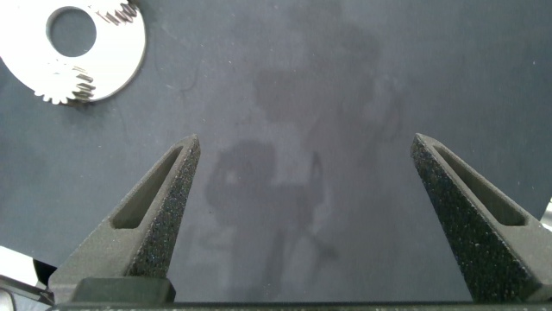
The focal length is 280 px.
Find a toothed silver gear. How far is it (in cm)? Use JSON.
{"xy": [67, 90], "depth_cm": 25.8}
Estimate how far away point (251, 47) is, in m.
0.303
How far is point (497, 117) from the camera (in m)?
0.335
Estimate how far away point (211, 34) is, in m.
0.298
